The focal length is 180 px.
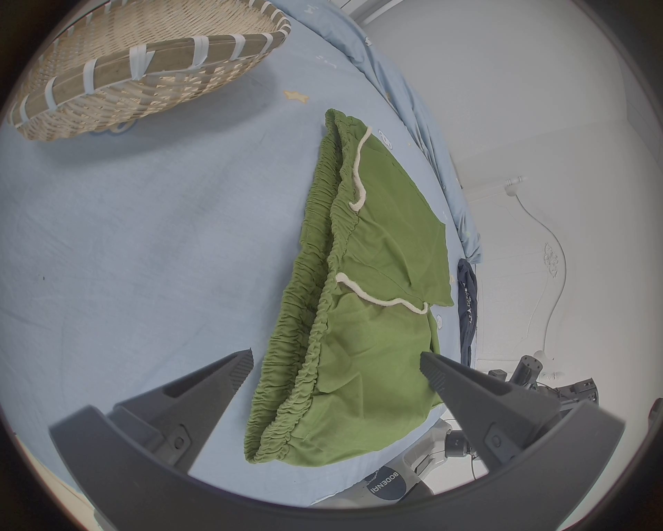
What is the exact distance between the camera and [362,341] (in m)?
0.171

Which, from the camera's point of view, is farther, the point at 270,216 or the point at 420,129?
the point at 420,129

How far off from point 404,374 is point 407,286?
13.0cm

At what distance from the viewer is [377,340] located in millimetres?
179

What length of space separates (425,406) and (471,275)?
0.588 metres

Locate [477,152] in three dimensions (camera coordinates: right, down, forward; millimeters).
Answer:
(1463, -1131, 1289)

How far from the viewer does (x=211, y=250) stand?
108 millimetres

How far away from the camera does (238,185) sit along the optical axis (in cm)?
12.5

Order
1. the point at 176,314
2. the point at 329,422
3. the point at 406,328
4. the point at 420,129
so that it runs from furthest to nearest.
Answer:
the point at 420,129
the point at 406,328
the point at 329,422
the point at 176,314

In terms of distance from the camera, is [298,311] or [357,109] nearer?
[298,311]

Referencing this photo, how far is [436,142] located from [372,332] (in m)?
0.714

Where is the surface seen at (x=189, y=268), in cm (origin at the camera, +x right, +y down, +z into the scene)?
(-9.2, 0.2, 9.7)

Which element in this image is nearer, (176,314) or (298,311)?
(176,314)

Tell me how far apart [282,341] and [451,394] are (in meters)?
0.112

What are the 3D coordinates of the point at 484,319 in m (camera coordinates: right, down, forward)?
(1.000, 0.356, 0.916)

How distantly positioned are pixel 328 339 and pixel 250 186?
5.75 inches

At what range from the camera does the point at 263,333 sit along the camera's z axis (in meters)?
0.125

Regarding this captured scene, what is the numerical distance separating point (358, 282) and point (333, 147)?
162 millimetres

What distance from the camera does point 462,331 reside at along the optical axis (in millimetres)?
539

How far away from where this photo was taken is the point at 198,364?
9.1cm

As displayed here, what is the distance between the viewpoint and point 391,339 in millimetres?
194

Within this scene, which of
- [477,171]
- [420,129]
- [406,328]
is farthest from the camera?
[477,171]

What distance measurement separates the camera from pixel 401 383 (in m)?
0.215
